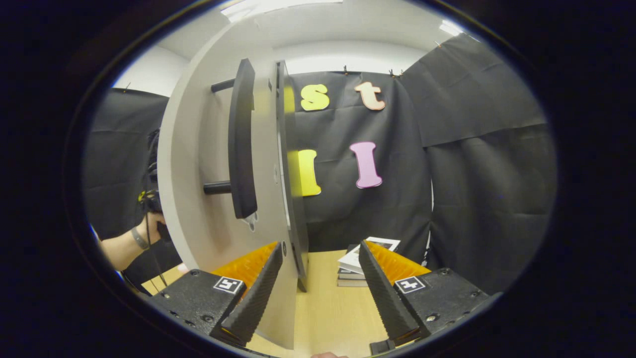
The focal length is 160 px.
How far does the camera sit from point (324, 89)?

86.6 centimetres

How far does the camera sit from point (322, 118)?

86.6 centimetres

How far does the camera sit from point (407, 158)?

82.6 centimetres

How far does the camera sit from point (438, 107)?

59.6 centimetres

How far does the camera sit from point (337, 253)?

78.6 centimetres

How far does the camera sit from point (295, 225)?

40.7 centimetres

